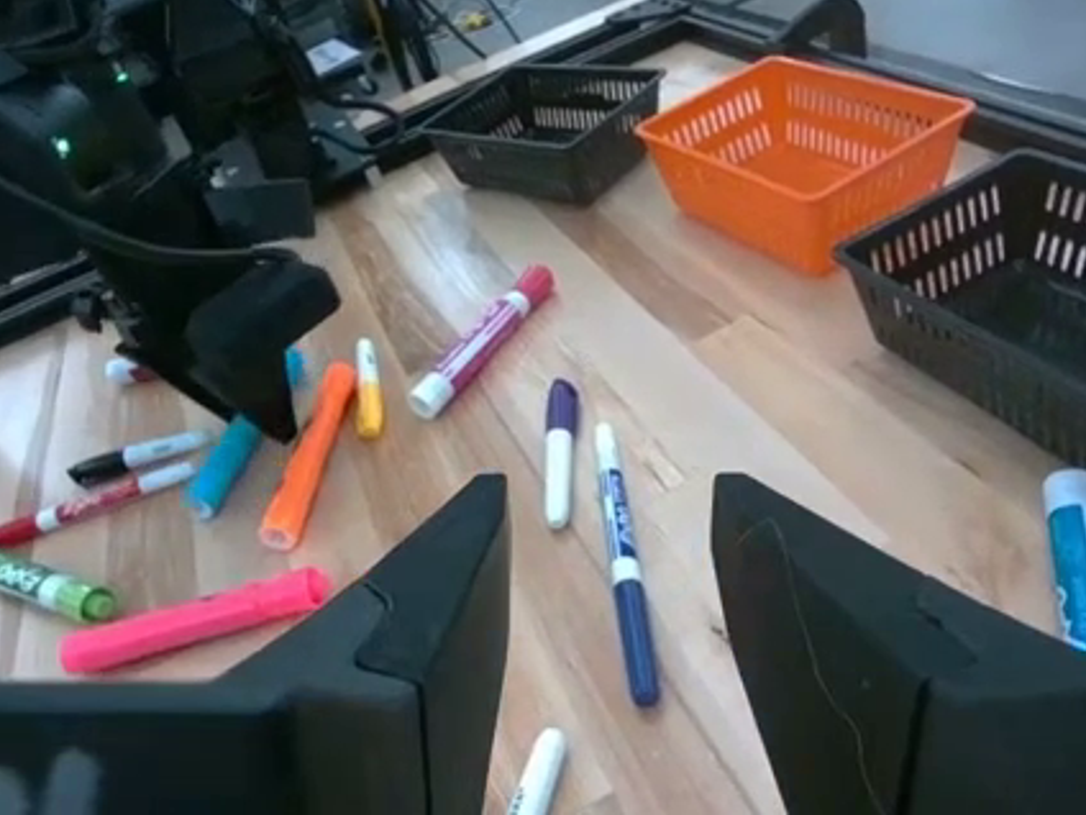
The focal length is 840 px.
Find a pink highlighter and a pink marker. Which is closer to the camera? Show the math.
Pink highlighter: pixel (172, 626), depth ≈ 35.3 cm
Pink marker: pixel (513, 306), depth ≈ 46.8 cm
Comparison: 35.3 < 46.8
Closer: pink highlighter
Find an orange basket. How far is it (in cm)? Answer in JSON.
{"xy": [810, 147], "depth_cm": 52.3}
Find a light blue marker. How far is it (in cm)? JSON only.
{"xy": [1077, 498], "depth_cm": 27.6}
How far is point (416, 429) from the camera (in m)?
0.433
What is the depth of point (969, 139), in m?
0.492
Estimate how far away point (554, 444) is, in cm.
38.0
